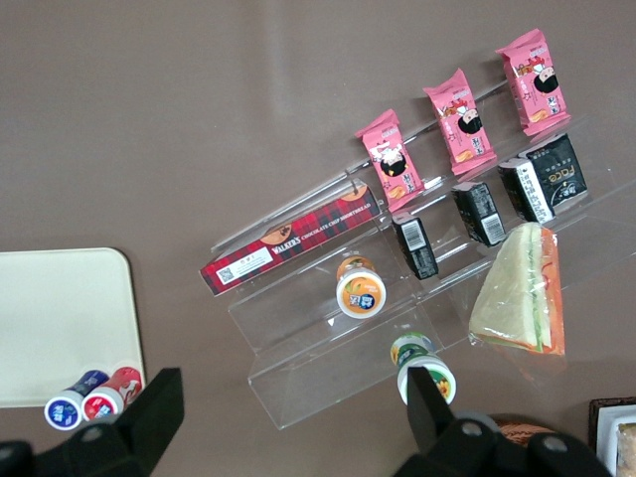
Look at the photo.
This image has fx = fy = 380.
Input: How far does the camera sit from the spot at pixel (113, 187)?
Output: 23.1 inches.
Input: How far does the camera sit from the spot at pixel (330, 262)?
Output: 23.0 inches.
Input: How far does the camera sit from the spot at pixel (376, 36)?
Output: 21.3 inches.
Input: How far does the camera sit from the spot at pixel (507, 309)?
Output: 14.8 inches.
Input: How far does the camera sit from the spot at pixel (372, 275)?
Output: 16.7 inches.
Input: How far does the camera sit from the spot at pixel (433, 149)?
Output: 22.1 inches.
